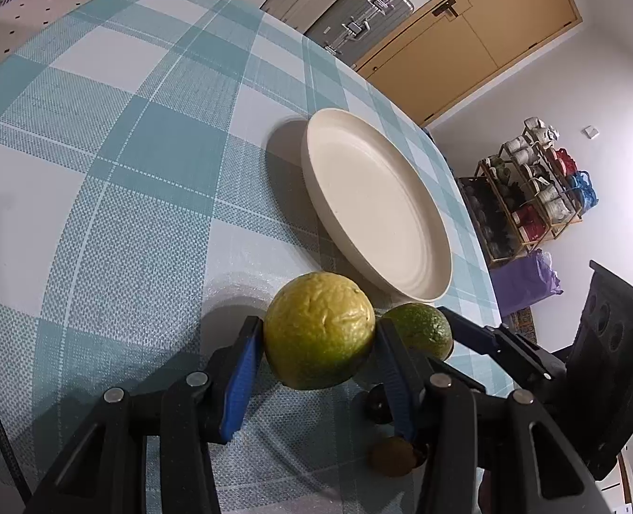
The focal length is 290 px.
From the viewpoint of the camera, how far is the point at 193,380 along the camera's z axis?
2.90 inches

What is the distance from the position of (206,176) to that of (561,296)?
6.317ft

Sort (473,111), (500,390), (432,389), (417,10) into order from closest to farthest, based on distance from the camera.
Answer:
1. (432,389)
2. (500,390)
3. (417,10)
4. (473,111)

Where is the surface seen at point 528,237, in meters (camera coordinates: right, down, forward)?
(1.217, -0.101, 1.330)

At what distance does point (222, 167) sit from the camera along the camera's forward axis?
164mm

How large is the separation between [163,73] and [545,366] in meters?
0.360

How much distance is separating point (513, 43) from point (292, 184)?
2667 millimetres

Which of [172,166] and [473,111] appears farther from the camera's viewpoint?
[473,111]

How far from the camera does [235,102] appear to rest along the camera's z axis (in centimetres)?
19.6

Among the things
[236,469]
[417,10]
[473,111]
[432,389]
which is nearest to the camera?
[432,389]

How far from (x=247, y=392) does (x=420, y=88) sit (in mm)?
2570

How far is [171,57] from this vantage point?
6.60 inches

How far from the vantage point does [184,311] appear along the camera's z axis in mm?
117

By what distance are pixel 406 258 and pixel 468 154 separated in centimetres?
225.0

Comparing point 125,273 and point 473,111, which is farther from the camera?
point 473,111

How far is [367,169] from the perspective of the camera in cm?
27.7

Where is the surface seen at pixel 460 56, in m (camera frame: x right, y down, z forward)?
(1.146, -1.594, 1.675)

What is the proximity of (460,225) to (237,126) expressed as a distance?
1.356 feet

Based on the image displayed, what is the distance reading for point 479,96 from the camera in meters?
1.967

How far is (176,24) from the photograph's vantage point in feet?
0.611

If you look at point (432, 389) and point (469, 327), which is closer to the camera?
point (432, 389)

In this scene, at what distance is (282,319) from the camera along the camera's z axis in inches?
4.08

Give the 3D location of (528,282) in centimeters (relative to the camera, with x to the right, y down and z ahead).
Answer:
(112.7, 14.6, 123.0)
